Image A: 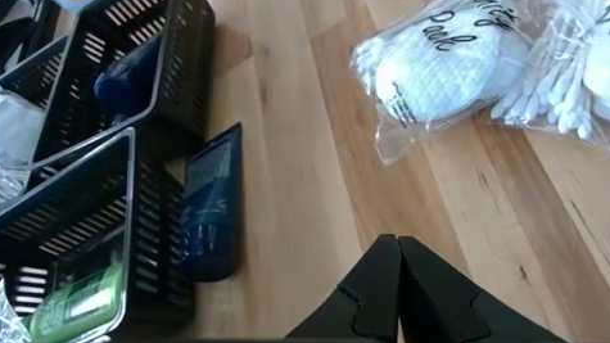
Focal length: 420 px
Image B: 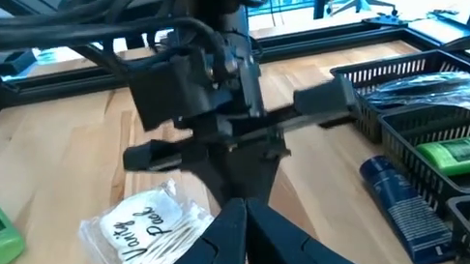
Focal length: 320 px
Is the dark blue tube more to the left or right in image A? left
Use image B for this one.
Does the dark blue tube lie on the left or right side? right
